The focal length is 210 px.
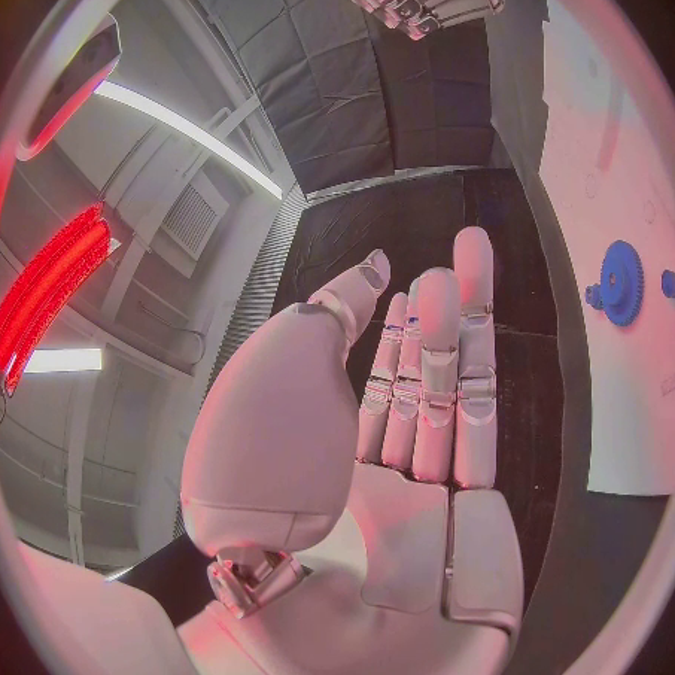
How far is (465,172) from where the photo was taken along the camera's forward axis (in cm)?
86.7

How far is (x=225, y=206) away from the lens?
1.625 metres

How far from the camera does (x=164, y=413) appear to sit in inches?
48.87

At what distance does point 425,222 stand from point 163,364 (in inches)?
76.98

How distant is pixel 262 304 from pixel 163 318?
102.3cm

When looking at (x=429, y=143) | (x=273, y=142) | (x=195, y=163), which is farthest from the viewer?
(x=273, y=142)

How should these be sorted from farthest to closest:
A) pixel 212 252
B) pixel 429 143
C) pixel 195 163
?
pixel 212 252, pixel 195 163, pixel 429 143

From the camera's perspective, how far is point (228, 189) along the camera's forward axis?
165.1 centimetres

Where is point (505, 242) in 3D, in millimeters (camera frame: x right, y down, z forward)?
(743, -347, 676)

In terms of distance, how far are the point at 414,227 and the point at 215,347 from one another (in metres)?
1.618

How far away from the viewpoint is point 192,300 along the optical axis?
1.505m

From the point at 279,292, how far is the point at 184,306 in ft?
3.432

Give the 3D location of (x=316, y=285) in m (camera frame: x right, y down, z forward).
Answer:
(-0.105, -0.212, 1.009)

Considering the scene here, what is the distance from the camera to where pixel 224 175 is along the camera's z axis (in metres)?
1.599

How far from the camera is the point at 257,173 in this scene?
4.805 ft

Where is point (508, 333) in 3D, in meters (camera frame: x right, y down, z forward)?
(0.667, -0.019, 0.620)

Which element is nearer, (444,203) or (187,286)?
(444,203)

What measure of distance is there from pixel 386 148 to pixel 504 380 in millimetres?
1083

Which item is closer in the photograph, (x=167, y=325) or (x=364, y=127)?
(x=364, y=127)

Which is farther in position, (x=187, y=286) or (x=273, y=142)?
(x=273, y=142)

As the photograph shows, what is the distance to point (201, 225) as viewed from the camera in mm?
1492

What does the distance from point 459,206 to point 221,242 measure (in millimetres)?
1872

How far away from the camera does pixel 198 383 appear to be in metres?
1.447
